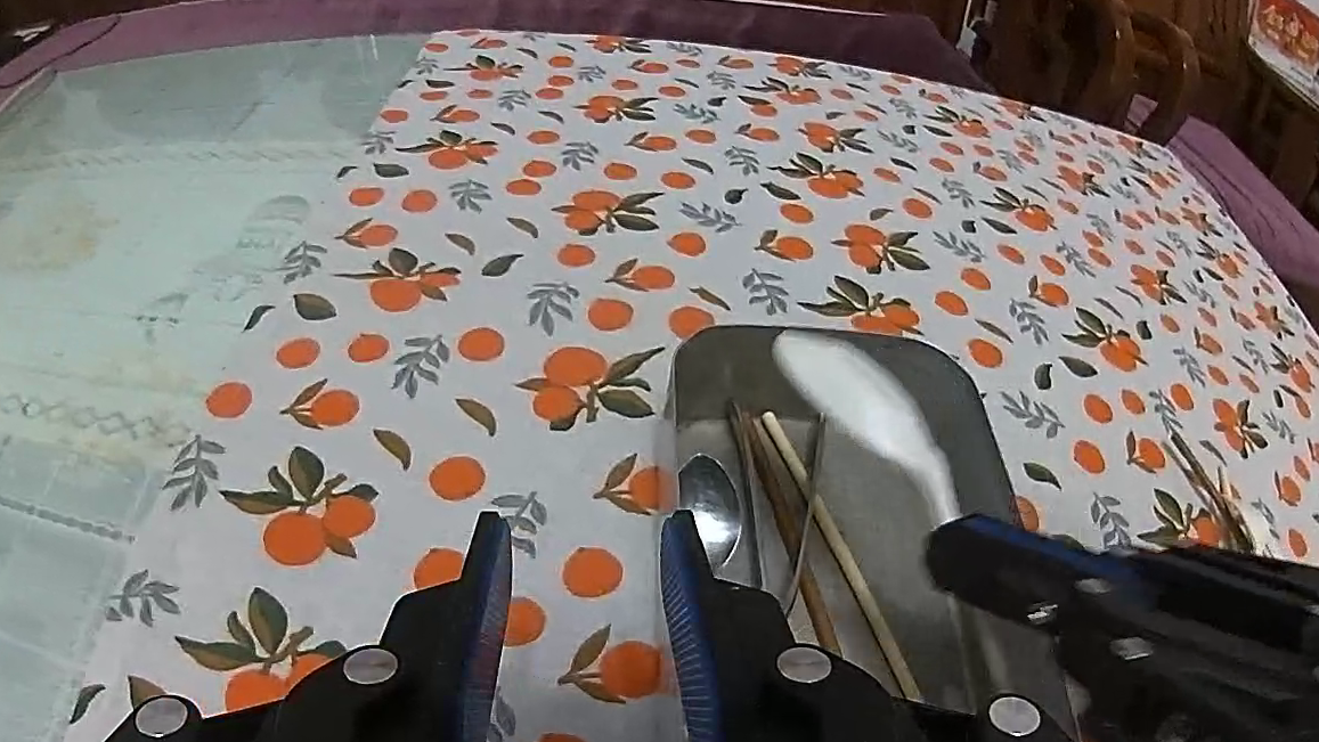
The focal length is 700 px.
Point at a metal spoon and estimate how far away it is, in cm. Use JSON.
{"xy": [706, 490], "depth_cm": 25.1}
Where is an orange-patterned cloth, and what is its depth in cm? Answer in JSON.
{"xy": [547, 208], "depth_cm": 40.4}
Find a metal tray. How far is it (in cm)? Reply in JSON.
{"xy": [966, 655], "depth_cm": 21.8}
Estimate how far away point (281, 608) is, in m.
0.226
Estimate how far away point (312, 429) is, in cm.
28.4
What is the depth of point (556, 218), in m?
0.396
